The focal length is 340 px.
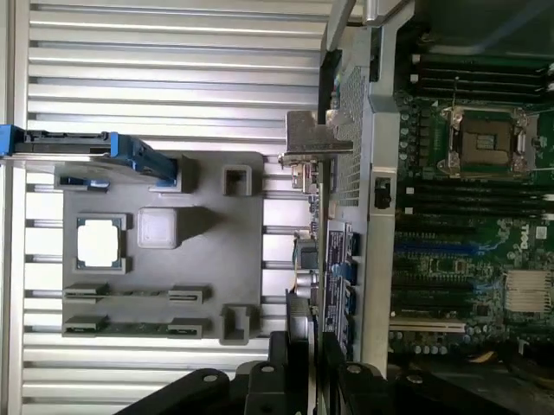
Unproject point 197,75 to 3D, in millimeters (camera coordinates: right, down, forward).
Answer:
(-88, -153, 381)

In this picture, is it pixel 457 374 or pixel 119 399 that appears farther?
pixel 119 399

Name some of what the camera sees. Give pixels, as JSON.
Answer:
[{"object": "gpu", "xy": [303, 260]}]

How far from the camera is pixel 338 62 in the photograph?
1.124 feet

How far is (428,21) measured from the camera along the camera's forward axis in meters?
0.309

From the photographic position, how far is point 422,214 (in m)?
0.363

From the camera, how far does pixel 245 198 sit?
37.7cm

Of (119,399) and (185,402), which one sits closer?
(185,402)

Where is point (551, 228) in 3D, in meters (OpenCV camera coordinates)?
(0.300, 0.019, 0.366)

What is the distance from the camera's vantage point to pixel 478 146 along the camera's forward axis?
36.2 cm

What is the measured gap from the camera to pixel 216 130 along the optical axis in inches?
15.02

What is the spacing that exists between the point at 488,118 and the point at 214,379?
0.393 meters

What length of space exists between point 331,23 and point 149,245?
0.242 meters

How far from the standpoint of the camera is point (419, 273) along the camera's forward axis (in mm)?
365

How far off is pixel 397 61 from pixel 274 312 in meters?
0.303

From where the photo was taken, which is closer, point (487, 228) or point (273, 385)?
point (273, 385)

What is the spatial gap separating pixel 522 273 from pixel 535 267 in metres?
0.020

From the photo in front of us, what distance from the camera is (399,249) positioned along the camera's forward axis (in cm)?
36.3
